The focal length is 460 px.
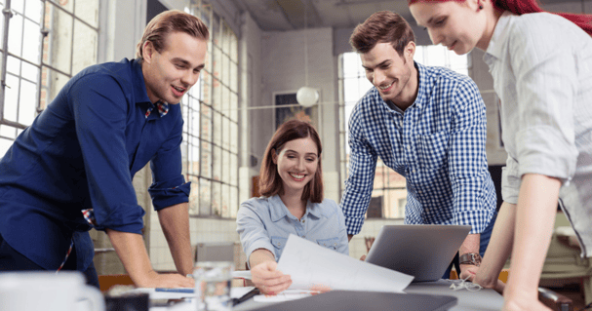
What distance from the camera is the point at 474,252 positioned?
1.26 m

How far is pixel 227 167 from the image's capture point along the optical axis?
23.9ft

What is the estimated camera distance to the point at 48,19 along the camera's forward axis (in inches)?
153

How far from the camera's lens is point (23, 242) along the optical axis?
105 cm

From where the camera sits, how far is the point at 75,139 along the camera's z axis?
1.12 metres

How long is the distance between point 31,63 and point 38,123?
9.71 ft

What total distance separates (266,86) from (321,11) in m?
1.67

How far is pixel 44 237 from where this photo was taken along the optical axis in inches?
42.4

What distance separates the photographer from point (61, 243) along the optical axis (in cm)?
112

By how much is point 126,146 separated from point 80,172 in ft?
0.42

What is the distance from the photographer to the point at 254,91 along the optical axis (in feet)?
26.5

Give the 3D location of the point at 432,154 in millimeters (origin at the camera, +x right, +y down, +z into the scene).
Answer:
(443, -3, 1483)

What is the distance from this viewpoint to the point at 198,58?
4.08 feet

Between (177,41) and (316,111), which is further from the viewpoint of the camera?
(316,111)

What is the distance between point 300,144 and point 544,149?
1158mm

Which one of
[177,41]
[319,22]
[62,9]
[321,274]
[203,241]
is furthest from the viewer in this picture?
[319,22]

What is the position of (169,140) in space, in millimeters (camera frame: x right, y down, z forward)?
(-378, -44, 1363)

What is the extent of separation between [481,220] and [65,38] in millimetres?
4005

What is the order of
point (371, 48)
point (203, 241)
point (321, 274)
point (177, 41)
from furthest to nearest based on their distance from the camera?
1. point (203, 241)
2. point (371, 48)
3. point (177, 41)
4. point (321, 274)

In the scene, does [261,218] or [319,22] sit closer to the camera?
[261,218]

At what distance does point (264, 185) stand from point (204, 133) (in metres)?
5.01

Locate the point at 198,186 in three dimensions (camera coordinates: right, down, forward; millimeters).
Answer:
(-1340, 429, 6281)

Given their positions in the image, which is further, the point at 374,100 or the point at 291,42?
the point at 291,42
